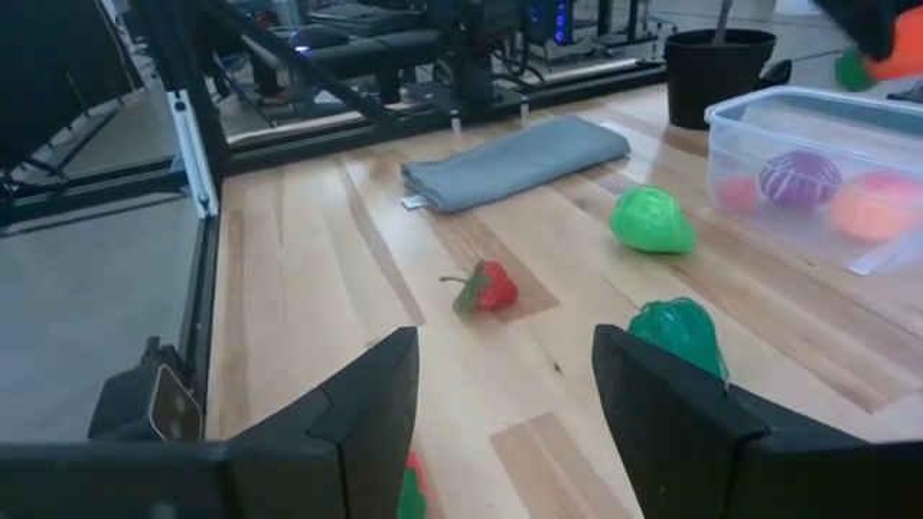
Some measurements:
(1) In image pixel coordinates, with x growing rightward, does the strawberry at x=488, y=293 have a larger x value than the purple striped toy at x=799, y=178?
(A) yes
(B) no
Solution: B
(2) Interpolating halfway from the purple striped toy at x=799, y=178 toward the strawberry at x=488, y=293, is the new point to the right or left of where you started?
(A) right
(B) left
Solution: B
